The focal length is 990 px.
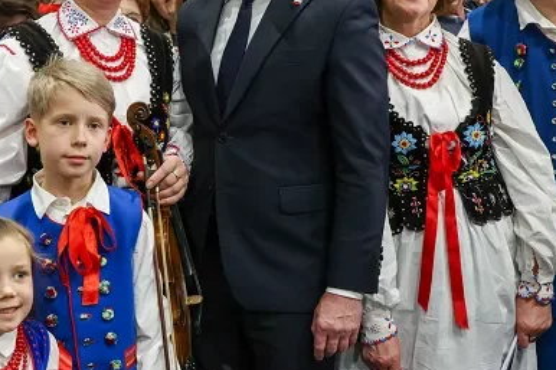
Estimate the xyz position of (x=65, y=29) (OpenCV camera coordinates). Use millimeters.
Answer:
(-554, -406, 2534)

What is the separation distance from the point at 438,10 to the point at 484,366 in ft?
3.49

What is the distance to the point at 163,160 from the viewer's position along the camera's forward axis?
255cm

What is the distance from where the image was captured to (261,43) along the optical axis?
8.02 ft

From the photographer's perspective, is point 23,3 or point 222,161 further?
point 23,3

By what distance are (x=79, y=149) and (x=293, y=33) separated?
1.97 feet

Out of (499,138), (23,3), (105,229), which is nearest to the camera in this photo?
(105,229)

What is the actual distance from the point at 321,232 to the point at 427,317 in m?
0.43

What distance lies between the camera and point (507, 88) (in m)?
2.82

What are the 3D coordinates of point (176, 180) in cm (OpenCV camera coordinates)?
(-26, -1, 252)

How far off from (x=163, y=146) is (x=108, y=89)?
316 millimetres

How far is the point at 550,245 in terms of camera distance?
2.75m

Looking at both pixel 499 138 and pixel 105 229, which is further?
pixel 499 138

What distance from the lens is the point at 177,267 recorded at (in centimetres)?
259

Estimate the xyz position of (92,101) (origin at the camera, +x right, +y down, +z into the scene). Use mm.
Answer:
(-436, -197, 2302)

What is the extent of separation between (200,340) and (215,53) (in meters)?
0.76

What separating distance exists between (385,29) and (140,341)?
1.09 metres

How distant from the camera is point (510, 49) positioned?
116 inches

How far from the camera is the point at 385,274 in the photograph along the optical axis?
8.61 feet

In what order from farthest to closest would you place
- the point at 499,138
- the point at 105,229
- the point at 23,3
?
the point at 23,3, the point at 499,138, the point at 105,229

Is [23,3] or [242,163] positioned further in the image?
[23,3]

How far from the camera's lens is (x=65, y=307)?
238 centimetres

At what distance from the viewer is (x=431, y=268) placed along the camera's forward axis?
2.70 metres
